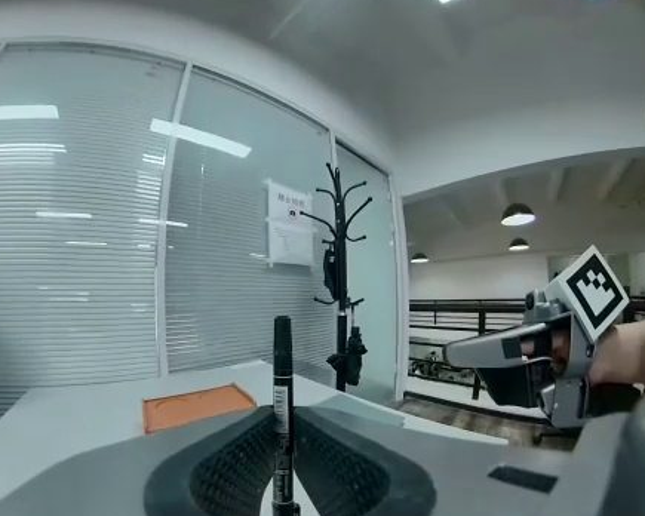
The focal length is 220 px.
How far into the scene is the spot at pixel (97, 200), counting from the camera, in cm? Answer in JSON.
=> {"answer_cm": 62.4}
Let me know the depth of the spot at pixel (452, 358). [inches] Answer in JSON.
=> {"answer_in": 8.2}
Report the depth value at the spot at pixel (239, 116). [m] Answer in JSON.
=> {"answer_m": 1.189}
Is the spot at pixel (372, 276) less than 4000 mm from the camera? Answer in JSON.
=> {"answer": true}
